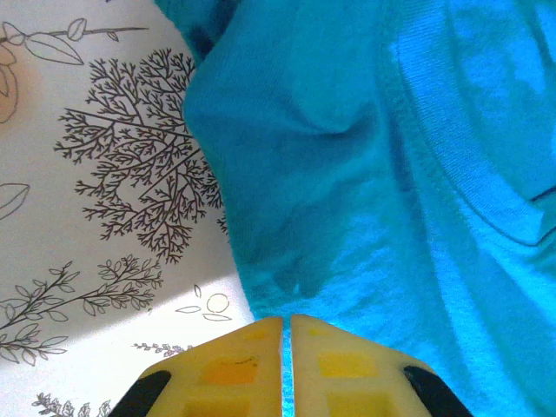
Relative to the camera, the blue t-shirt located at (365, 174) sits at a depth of 10.7 cm.
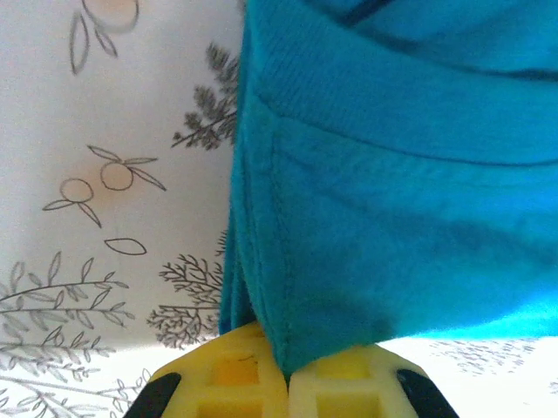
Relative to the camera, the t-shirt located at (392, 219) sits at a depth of 8.9 cm.
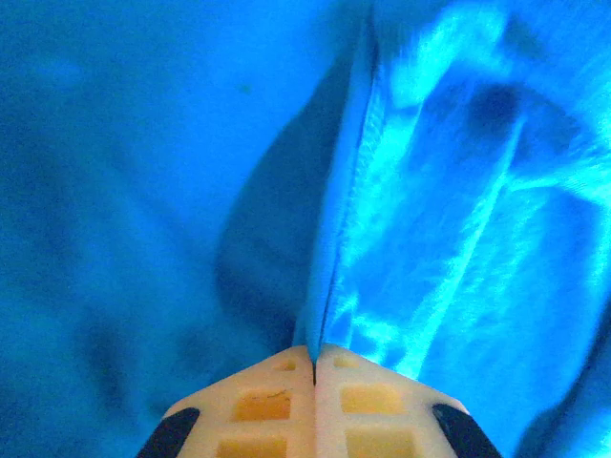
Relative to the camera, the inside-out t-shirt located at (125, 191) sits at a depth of 11.3 cm.
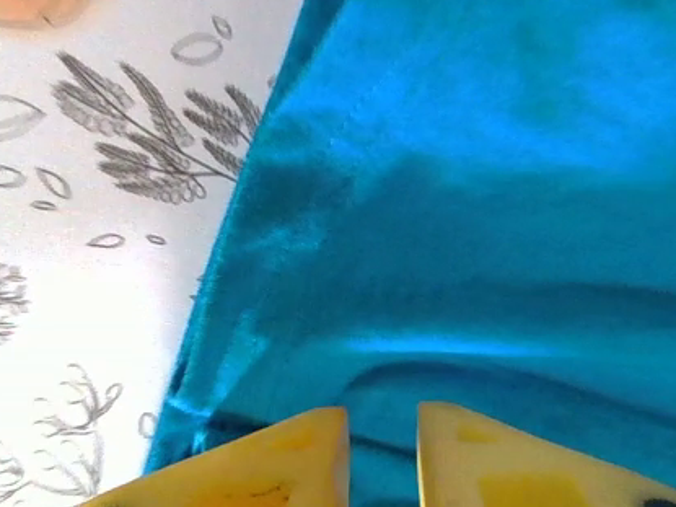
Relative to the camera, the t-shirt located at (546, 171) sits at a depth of 13.5 cm.
